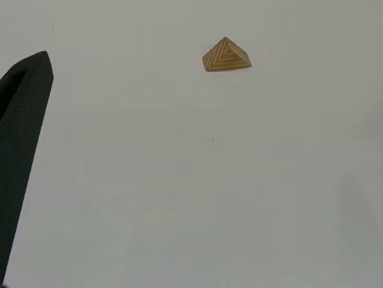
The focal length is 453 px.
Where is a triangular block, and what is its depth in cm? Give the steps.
Pixel: (226, 54)
Edges: (203, 57), (245, 51)
Span in the image = sqrt((245 - 203)**2 + (57 - 51)**2) = 42 px
Physical span ~ 4.4 cm
Distance = focal length * physical span / span in the image = 453 * 4.4 / 42 = 47.5 cm
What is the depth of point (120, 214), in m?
0.334
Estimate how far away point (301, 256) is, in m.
0.305
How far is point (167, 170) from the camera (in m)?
0.364
